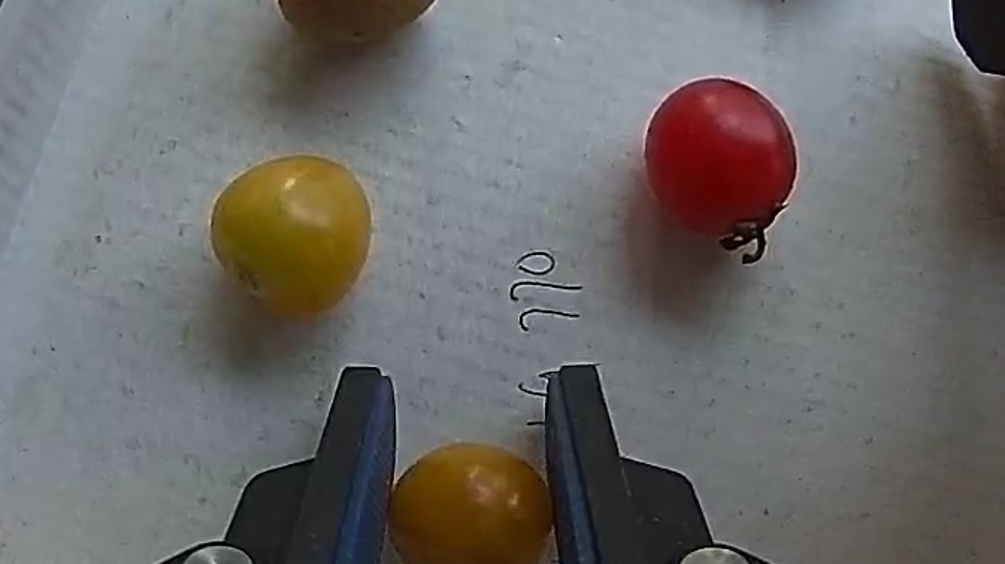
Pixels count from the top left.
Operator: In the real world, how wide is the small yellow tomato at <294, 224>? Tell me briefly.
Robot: Looks like 0.021m.
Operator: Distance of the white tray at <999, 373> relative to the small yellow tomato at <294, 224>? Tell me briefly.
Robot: Just about 0.115m.
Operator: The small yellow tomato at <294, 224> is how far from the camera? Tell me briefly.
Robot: Roughly 0.119m.
